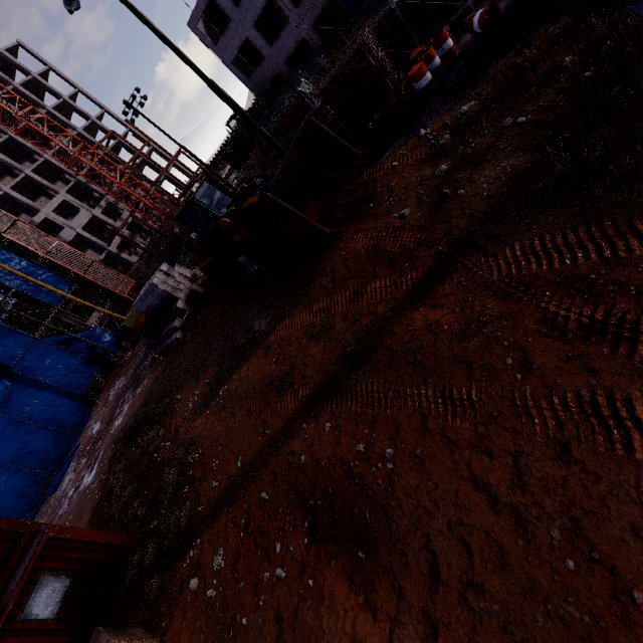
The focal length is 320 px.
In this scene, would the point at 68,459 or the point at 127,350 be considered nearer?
the point at 68,459

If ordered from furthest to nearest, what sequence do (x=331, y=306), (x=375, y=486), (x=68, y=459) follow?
(x=68, y=459) → (x=331, y=306) → (x=375, y=486)

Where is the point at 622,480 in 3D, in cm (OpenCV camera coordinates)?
(304, 161, 324)

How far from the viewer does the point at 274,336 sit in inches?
418

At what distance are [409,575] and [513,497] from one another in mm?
1745

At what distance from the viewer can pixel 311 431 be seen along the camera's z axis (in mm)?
6941

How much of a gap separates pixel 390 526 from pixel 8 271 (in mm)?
46388

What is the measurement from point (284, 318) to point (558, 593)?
871cm

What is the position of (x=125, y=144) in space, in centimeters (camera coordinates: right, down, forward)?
(-3251, -2935, 5322)

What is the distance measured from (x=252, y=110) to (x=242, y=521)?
140ft

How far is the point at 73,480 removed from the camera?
2316cm

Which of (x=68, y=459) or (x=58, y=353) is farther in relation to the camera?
(x=58, y=353)

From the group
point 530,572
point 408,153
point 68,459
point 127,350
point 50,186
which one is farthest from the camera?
point 50,186

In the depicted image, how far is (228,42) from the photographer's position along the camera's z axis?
3231 cm

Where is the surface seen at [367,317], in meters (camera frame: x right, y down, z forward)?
(1.04, -0.08, 7.29)

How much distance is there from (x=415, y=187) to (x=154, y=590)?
1252cm

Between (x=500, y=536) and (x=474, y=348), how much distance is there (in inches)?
98.5

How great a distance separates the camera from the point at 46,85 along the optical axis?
47438mm

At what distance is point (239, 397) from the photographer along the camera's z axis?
1029cm

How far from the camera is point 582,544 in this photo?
3238 millimetres

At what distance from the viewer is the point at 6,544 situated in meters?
10.2

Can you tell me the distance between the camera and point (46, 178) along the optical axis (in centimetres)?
4659
